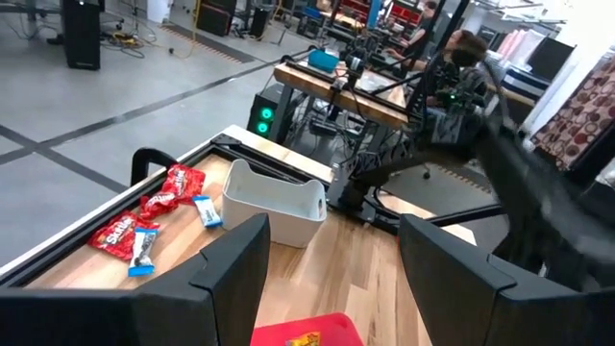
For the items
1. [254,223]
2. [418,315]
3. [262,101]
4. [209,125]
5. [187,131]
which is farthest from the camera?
[209,125]

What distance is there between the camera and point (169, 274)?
64mm

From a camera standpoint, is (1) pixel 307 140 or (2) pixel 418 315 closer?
(2) pixel 418 315

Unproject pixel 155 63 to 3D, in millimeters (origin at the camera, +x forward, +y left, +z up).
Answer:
(3402, 1697, 1230)

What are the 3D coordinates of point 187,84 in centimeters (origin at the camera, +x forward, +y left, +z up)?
(326.4, 128.0, 96.4)

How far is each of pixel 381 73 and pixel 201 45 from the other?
10.724 feet

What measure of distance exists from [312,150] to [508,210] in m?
2.368

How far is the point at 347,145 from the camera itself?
2866 millimetres

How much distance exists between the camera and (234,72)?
4.034 metres

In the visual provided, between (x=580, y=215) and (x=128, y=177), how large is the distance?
206.3 cm

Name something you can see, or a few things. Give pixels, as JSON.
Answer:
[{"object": "white tub", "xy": [274, 203]}]

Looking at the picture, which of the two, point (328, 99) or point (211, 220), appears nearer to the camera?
point (211, 220)

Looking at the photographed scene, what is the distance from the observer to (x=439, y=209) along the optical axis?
274.5 cm

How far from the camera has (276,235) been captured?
584mm

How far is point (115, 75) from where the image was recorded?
113.82 inches

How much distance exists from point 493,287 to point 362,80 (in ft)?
6.549

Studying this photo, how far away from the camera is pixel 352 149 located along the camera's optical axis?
288.4cm

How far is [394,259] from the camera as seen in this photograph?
0.674 metres
